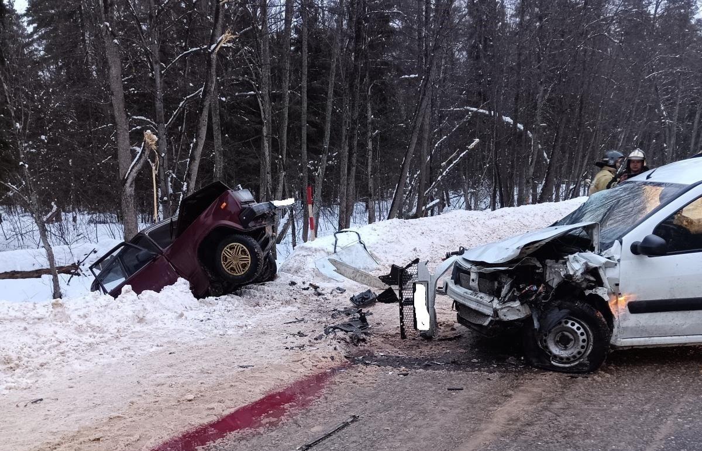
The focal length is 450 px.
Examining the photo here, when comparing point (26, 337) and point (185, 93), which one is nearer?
point (26, 337)

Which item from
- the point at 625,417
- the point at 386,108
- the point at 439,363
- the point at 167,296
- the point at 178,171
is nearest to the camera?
the point at 625,417

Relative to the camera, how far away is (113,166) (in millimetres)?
17750

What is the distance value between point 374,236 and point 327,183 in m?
14.1

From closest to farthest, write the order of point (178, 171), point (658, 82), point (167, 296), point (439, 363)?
point (439, 363), point (167, 296), point (178, 171), point (658, 82)

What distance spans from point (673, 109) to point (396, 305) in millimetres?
39752

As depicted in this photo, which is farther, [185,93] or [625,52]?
[625,52]

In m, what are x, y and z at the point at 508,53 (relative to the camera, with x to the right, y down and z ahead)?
(7.45, -8.13, 21.16)

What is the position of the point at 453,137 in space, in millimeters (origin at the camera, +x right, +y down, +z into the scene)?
(5900, -5043, 25734)

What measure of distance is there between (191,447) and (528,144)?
75.6ft

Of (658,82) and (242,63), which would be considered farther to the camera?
(658,82)

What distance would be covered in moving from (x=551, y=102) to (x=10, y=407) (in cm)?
2728

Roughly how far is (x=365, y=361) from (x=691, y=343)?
3.02m

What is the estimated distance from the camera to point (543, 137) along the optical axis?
90.1 feet

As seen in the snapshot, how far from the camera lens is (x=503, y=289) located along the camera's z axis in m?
4.29

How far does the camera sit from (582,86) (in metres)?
22.7

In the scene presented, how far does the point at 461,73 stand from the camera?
74.0 ft

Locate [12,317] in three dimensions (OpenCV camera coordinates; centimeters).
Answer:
(-418, 114, 554)

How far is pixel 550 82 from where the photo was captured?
23.2 metres

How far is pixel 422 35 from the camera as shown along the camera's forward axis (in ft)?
58.8

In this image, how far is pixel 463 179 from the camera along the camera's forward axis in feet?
100

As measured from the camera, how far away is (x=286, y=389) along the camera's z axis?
415 centimetres

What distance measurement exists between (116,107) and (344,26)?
446 inches
